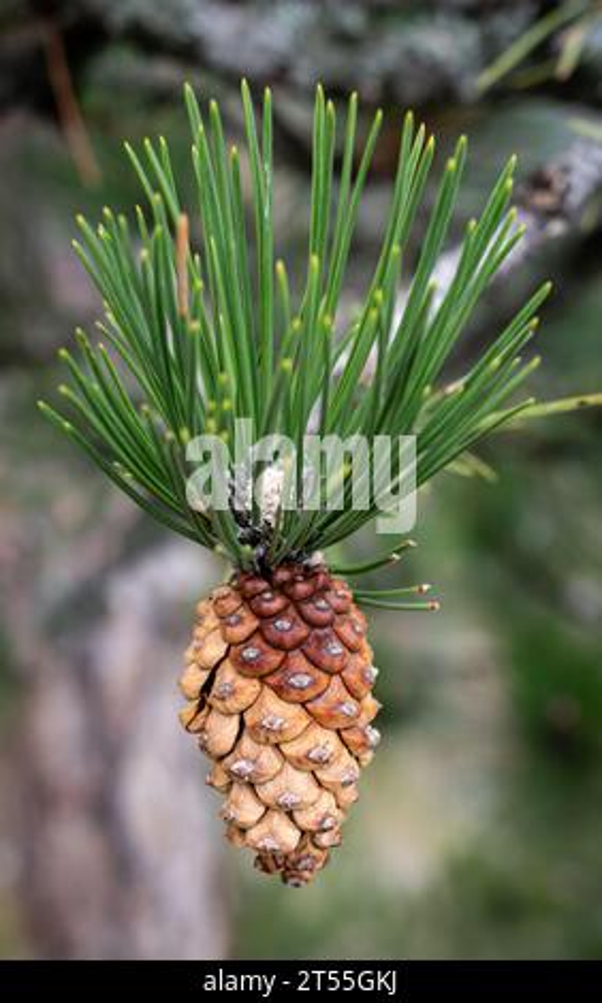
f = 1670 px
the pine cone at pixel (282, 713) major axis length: 7 centimetres
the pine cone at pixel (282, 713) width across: 5 centimetres
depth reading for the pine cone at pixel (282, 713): 39 centimetres
